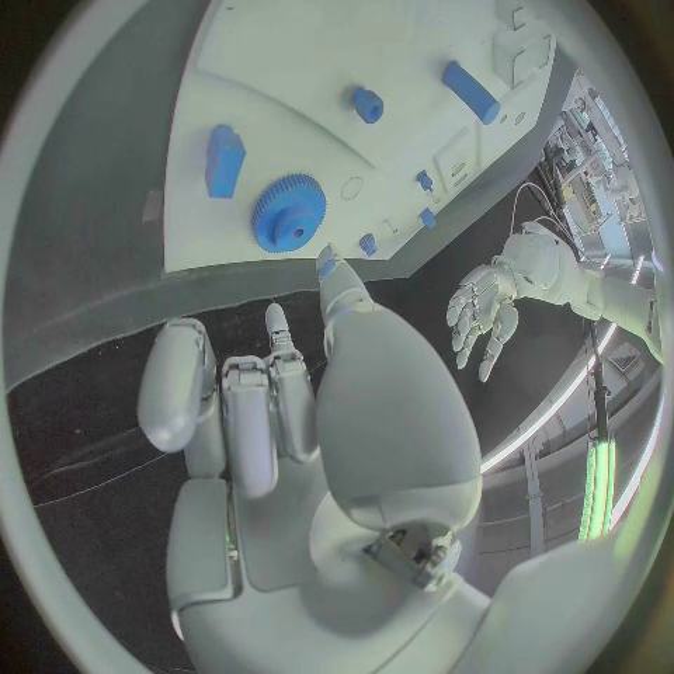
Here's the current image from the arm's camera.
how far away is pixel (438, 156) from the camera in this shot
[cm] Number only. Answer: 15.3
please estimate depth for pixel (179, 256)
[cm] Number only. Answer: 10.8
Estimate, in the real 3D scene, the distance from pixel (287, 253) to pixel (313, 155). [cm] Number only. Answer: 9.6
What depth does the camera see pixel (313, 155) at, in cm? Number only. Answer: 10.6
distance from camera to pixel (368, 159), in cm? Number only. Answer: 11.8
At what distance from the camera does pixel (480, 195) appear, in cm? Number only. Answer: 32.1
For this image, is the camera closer to pixel (287, 253) or not, when compared with pixel (492, 409)? Answer: Yep
